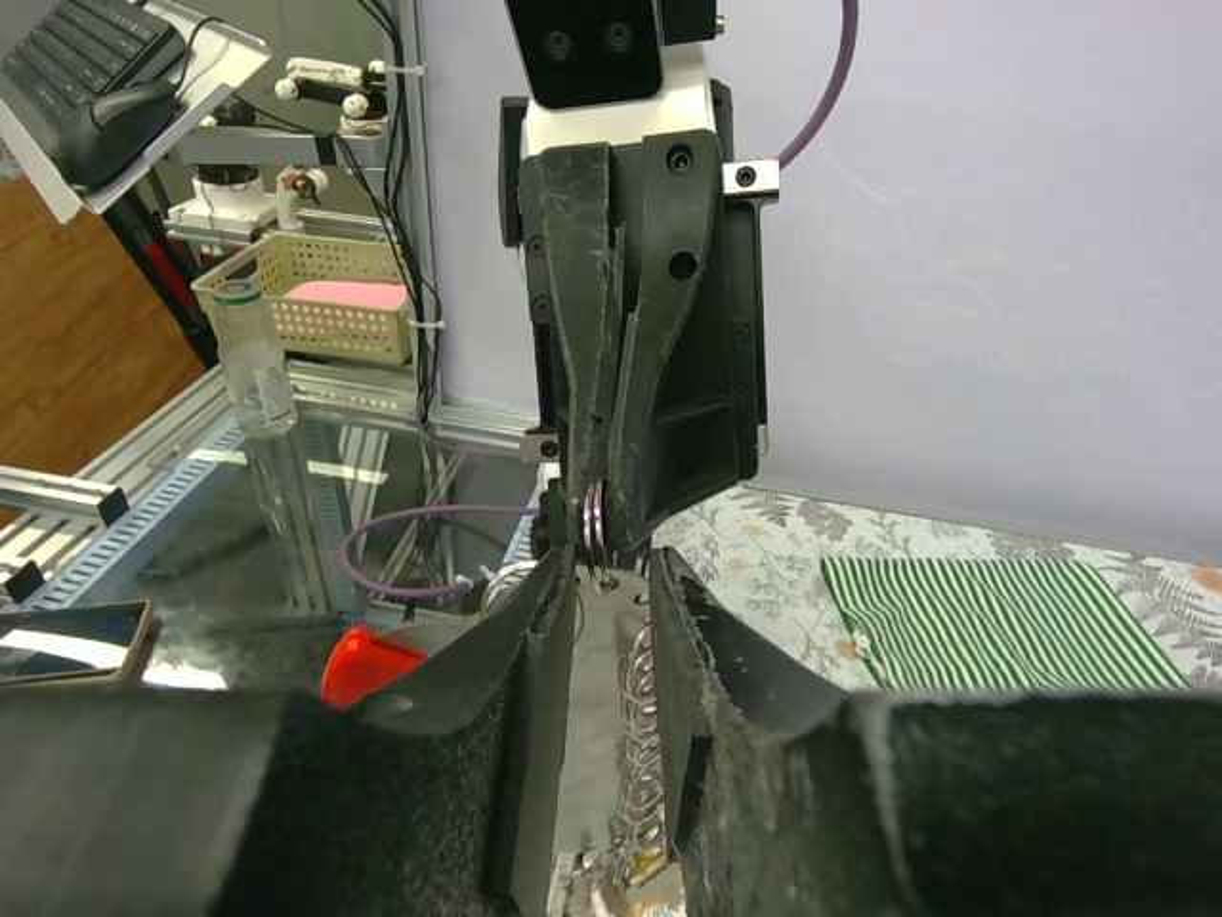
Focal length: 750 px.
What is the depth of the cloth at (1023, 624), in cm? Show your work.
Physical size ≈ 27.3 cm
Endpoints: (846, 624), (1137, 624)
Size in the image = 1137 - 846 = 291 px
Distance = focal length · physical size / size in the image = 750 · 27.3 / 291 = 70.4 cm
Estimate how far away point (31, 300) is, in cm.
183.0
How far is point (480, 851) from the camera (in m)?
0.06
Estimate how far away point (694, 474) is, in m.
0.22
